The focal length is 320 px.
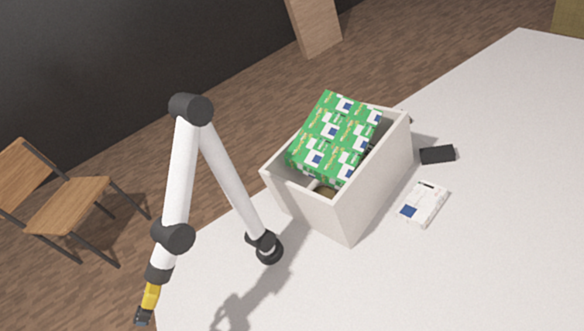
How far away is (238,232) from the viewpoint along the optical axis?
115.3 centimetres

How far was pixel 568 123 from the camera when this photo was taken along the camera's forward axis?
1.001 metres

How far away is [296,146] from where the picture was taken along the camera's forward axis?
3.057 feet

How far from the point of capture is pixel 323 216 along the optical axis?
911mm

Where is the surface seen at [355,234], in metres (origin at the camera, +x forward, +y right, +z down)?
(0.952, 0.193, 0.206)

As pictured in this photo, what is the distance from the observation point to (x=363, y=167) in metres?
0.870

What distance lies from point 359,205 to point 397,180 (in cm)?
22.3

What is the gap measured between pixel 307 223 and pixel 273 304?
266mm

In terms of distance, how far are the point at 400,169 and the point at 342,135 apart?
0.858 ft

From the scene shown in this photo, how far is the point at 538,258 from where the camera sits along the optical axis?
2.517ft

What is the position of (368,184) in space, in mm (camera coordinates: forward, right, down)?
(917, 222, 56)

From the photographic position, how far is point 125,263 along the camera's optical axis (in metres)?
2.174

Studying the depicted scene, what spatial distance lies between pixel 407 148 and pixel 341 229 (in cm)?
37.3

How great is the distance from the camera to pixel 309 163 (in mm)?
904

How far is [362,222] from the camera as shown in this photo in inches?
37.90

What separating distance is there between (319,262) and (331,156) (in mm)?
322

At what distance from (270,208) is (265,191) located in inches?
3.93

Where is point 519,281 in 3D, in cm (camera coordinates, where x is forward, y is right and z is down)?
(74.8, 54.4, 27.7)
